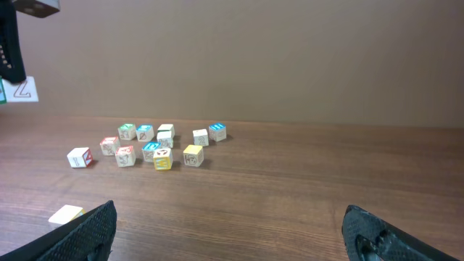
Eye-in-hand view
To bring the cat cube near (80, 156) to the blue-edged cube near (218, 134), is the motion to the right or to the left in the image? right
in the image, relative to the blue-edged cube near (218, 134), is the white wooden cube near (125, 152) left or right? left
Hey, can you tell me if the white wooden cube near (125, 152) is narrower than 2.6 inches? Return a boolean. true
